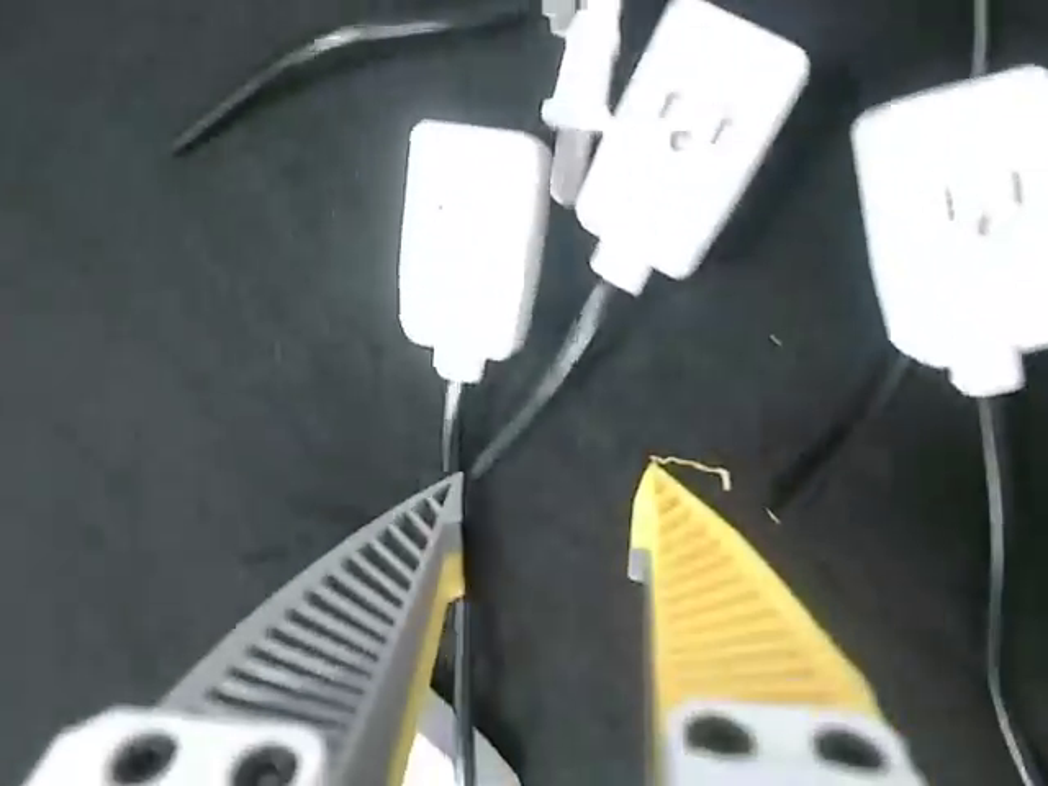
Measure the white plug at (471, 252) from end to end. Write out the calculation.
Actual span: about 5.8 cm
Opposite edges: (459, 382), (483, 128)
Apparent span = sqrt((483 - 459)^2 + (382 - 128)^2) = 255 px
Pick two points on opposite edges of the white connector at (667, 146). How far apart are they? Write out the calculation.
Actual span: about 3.1 cm
Opposite edges: (612, 118), (747, 186)
Apparent span = sqrt((747 - 612)^2 + (186 - 118)^2) = 151 px
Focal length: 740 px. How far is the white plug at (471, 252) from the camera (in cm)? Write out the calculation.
Depth = focal length * actual span / apparent span = 740 * 5.8 / 255 = 16.8 cm
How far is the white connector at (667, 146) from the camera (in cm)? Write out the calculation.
Depth = focal length * actual span / apparent span = 740 * 3.1 / 151 = 15.2 cm
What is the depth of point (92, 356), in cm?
22.4
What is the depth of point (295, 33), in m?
0.190
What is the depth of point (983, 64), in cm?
15.1
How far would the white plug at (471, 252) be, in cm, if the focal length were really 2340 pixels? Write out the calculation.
Depth = focal length * actual span / apparent span = 2340 * 5.8 / 255 = 53.2 cm
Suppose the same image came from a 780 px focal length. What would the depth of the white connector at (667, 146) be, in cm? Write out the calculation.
Depth = focal length * actual span / apparent span = 780 * 3.1 / 151 = 16.0 cm
